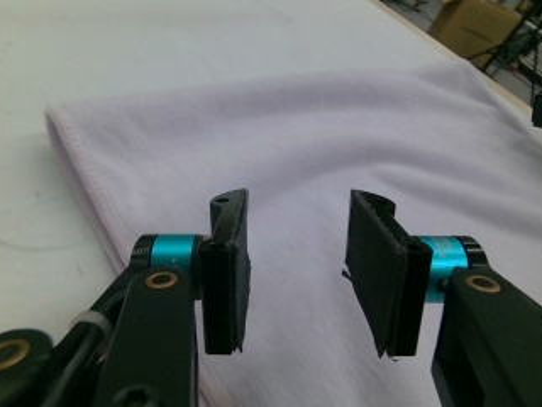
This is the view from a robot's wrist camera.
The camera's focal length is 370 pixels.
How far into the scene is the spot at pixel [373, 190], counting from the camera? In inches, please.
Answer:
Somewhere near 8.4 in.
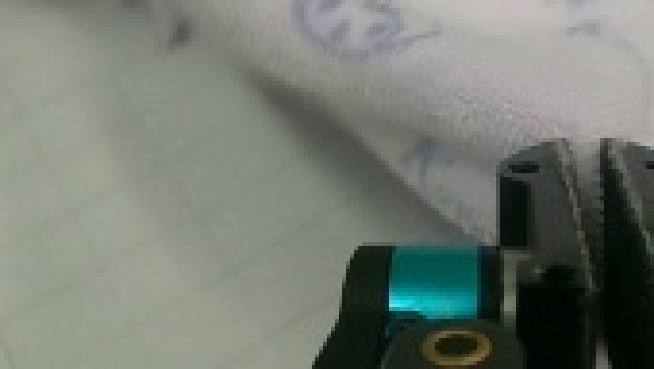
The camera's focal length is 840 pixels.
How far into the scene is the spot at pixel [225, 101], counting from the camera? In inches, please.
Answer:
Somewhere near 9.3 in.
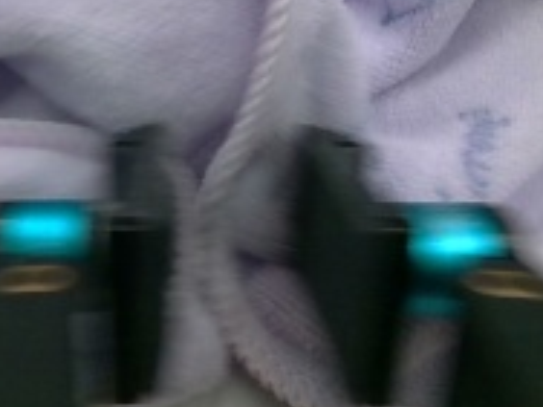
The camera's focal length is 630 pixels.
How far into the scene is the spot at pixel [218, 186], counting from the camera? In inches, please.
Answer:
Somewhere near 3.7 in.
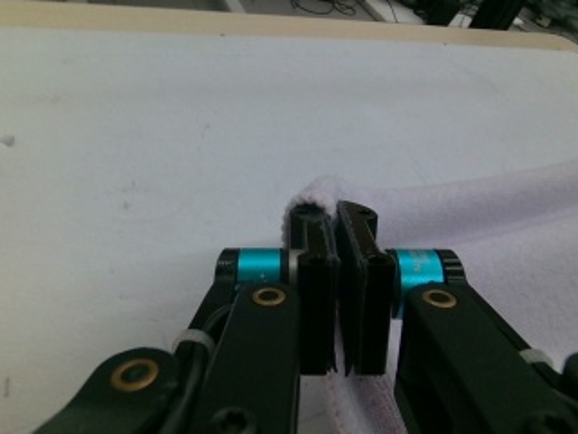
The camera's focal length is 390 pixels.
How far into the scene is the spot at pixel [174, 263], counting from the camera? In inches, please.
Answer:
Somewhere near 5.7 in.
